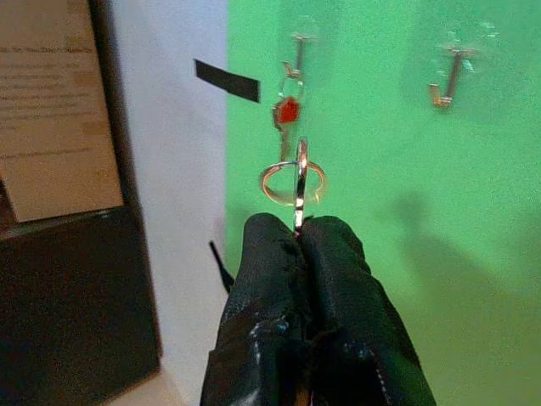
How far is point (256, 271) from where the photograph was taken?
0.222ft

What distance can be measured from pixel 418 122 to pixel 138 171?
0.538 metres

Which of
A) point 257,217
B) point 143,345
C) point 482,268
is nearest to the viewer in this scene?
point 257,217

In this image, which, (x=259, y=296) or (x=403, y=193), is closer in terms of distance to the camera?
(x=259, y=296)

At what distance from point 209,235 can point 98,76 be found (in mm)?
310

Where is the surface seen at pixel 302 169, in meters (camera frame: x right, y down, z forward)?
(0.010, -0.011, 0.108)

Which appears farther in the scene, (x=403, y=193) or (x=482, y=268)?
(x=403, y=193)

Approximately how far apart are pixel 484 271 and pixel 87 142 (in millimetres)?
567

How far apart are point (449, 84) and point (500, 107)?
23 mm

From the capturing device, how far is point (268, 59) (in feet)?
0.790

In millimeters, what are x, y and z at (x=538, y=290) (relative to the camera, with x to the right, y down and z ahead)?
(114, 37, 146)

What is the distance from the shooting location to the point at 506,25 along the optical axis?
0.424 feet

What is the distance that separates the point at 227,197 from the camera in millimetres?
356

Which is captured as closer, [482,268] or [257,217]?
[257,217]

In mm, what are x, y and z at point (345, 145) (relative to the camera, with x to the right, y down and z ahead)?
(45, -35, 207)

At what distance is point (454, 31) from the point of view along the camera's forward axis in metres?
0.143

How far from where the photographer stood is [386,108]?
179mm

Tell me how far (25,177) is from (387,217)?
0.565m

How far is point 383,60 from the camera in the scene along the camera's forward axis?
17.3 cm

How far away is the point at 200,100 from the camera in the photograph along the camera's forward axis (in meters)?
0.350

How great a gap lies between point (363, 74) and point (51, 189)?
555 millimetres

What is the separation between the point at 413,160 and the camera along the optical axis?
17.6cm

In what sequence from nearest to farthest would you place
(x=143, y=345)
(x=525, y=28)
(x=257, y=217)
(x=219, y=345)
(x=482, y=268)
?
(x=219, y=345) < (x=257, y=217) < (x=525, y=28) < (x=482, y=268) < (x=143, y=345)
